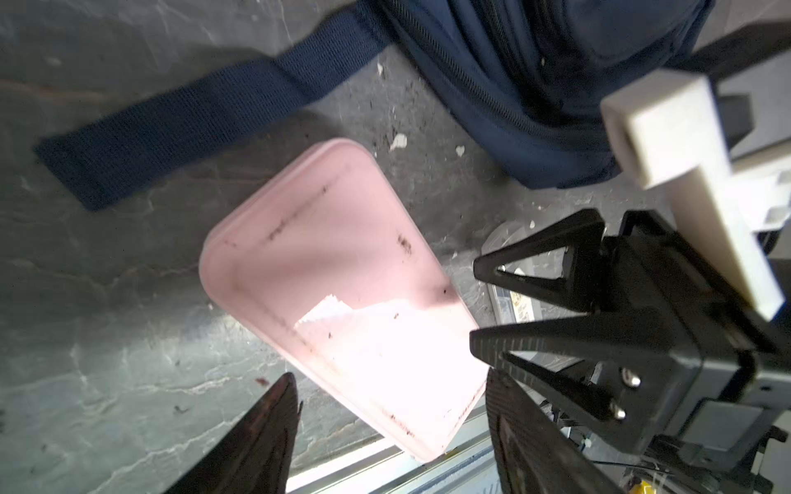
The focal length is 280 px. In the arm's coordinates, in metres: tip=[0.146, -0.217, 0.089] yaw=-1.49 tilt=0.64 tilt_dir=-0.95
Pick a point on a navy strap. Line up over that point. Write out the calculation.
Navy strap: pixel (171, 123)
Spot straight below the gripper: (336, 332)
Offset right in the image ≈ -0.058 m
Offset up in the image ≈ 0.089 m
Image right, in the arm's axes = (cos(yaw), sin(yaw)) = (cos(-1.49), sin(-1.49)) = (0.081, -0.997)
Image up, in the arm's axes = (-sin(yaw), cos(yaw)) = (0.997, 0.081)
Move = offset right * image right + offset up * image up = -0.058 * (0.081, -0.997) + 0.089 * (0.997, 0.081) = (0.084, 0.065) m
New position = tip + move = (0.146, -0.217) + (0.084, 0.065) = (0.230, -0.152) m
Distance to move = sqrt(0.084^2 + 0.065^2) = 0.106 m
Lined up before the move (within 0.02 m)? 0.106 >= 0.02, so no
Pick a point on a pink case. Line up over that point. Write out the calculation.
Pink case: pixel (334, 273)
Spot straight below the gripper: (336, 332)
Offset right in the image ≈ -0.001 m
Offset up in the image ≈ 0.028 m
Image right, in the arm's axes = (cos(yaw), sin(yaw)) = (cos(-1.49), sin(-1.49)) = (0.081, -0.997)
Image up, in the arm's axes = (-sin(yaw), cos(yaw)) = (0.997, 0.081)
Move = offset right * image right + offset up * image up = -0.001 * (0.081, -0.997) + 0.028 * (0.997, 0.081) = (0.028, 0.003) m
New position = tip + move = (0.146, -0.217) + (0.028, 0.003) = (0.174, -0.214) m
Distance to move = sqrt(0.028^2 + 0.003^2) = 0.028 m
Lined up before the move (within 0.02 m)? 0.028 >= 0.02, so no
